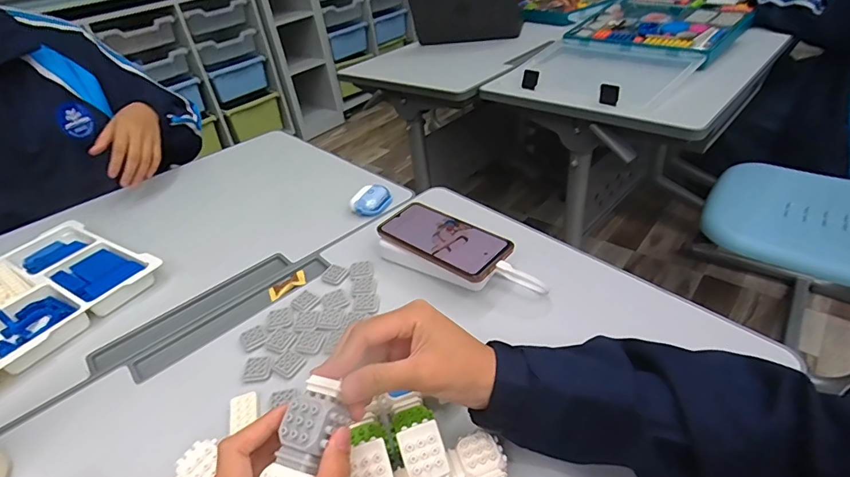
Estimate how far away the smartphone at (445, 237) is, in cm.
53.6
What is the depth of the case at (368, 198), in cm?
67.7
